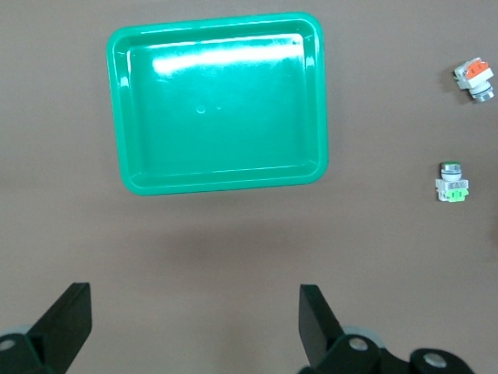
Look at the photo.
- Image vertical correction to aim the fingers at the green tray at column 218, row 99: Up.
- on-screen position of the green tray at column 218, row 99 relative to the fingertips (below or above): Above.
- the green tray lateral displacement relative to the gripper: 1.0 cm right.
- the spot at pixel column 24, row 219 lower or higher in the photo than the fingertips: Higher.
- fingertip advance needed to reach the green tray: 42.0 cm.
